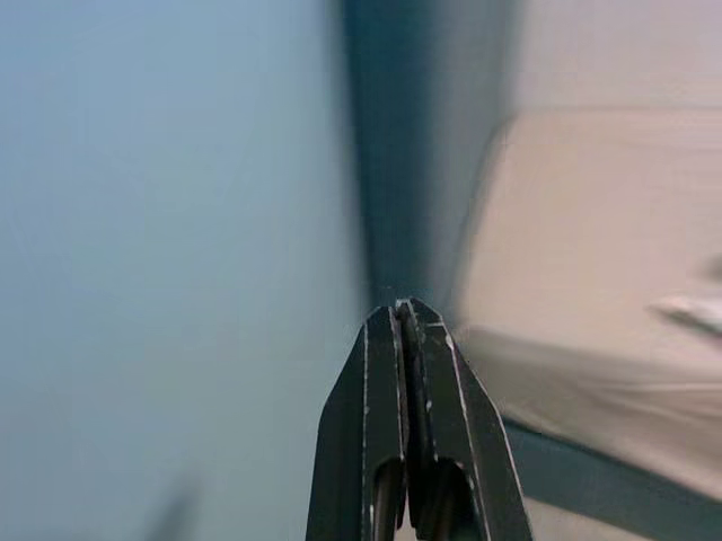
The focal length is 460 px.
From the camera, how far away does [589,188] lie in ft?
2.904

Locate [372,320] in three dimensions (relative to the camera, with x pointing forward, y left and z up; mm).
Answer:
(98, -2, -11)

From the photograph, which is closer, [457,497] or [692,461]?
[457,497]

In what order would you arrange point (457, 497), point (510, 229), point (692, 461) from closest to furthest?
point (457, 497) → point (692, 461) → point (510, 229)

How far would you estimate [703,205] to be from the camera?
807 millimetres

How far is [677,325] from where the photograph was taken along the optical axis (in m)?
0.618

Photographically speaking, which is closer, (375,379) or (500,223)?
(375,379)

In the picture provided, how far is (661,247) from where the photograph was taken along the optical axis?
0.759m

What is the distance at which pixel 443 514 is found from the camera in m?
0.067

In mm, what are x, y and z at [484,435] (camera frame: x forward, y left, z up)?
(69, -18, -25)

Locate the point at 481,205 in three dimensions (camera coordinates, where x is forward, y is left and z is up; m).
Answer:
(0.892, -0.226, 0.125)

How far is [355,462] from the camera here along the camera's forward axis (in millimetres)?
68

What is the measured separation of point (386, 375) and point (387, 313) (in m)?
0.020

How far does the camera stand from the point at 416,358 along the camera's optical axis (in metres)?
0.081

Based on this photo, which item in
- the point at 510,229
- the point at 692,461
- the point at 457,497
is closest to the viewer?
the point at 457,497

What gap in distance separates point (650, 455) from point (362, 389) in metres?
0.738

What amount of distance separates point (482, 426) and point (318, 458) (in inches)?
1.01

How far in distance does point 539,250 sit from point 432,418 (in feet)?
2.539

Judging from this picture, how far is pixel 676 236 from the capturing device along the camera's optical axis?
0.772m

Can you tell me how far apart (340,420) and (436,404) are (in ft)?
0.051

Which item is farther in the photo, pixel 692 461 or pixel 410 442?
pixel 692 461

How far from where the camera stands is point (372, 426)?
7.0 cm
